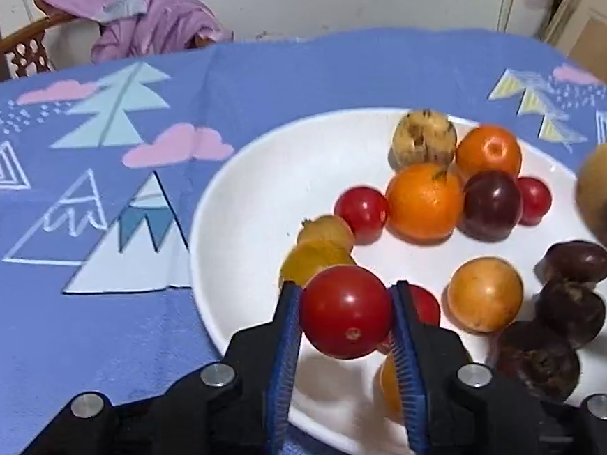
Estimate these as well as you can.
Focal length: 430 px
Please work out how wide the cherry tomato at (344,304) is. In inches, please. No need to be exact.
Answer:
That'd be about 1 in.
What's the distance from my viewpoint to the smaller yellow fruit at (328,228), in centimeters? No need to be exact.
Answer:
Somewhere near 22 cm.
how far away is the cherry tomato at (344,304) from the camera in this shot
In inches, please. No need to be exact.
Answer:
About 4 in.
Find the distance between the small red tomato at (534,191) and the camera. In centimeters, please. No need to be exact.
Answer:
Somewhere near 26 cm.
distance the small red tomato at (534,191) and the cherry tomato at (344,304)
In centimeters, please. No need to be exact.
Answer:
It comes to 20 cm.
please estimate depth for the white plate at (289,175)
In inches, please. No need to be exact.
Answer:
That's 11 in.
